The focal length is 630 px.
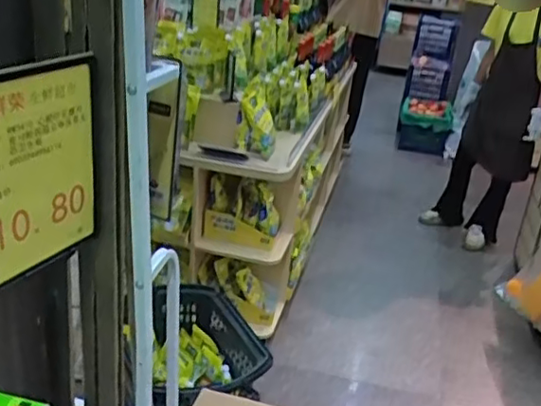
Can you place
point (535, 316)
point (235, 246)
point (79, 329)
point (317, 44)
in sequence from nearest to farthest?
point (79, 329) < point (235, 246) < point (535, 316) < point (317, 44)

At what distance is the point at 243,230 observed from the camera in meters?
2.027

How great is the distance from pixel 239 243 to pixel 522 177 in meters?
1.368

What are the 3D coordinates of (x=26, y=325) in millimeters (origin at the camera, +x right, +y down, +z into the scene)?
(-396, 199, 1012)

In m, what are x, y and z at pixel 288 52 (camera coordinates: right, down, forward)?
(0.072, -0.599, 2.494)

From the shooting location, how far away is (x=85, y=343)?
1.143 m

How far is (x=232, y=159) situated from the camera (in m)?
1.867

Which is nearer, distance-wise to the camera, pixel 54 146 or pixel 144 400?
pixel 54 146

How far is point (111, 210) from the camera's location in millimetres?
988

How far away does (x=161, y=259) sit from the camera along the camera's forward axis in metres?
1.111

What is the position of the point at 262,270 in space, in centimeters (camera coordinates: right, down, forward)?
(-2.6, 23.4, 216.0)

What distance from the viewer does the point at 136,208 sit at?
981mm

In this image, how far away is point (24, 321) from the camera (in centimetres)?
100.4

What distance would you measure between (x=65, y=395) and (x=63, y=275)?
260 millimetres

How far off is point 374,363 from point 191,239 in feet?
2.563

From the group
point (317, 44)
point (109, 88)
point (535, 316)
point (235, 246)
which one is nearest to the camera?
point (109, 88)

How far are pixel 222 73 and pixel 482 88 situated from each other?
140.9 centimetres

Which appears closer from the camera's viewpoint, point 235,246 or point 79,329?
point 79,329

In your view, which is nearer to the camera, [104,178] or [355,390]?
[104,178]

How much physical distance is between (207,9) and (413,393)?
54.88 inches

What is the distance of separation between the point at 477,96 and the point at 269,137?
1217 millimetres

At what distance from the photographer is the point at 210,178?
1.985m

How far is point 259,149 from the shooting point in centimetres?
188.4
